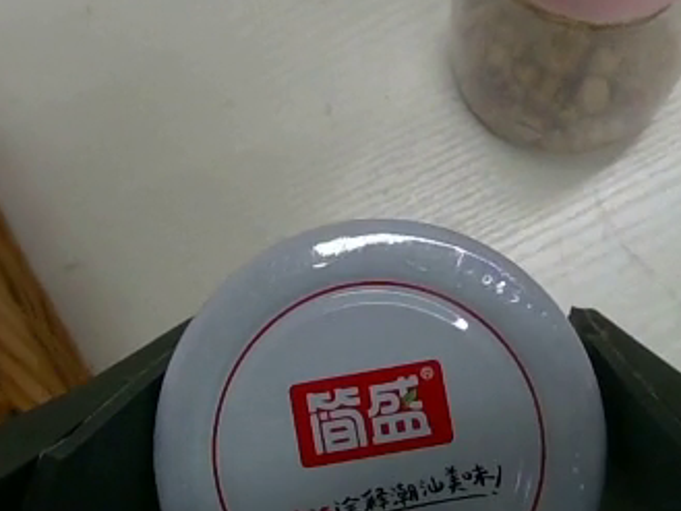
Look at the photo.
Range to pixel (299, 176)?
231 mm

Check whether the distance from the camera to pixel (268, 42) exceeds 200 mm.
yes

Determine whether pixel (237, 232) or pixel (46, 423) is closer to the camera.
pixel (46, 423)

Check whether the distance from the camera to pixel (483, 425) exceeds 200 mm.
no

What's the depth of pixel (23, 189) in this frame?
244 mm

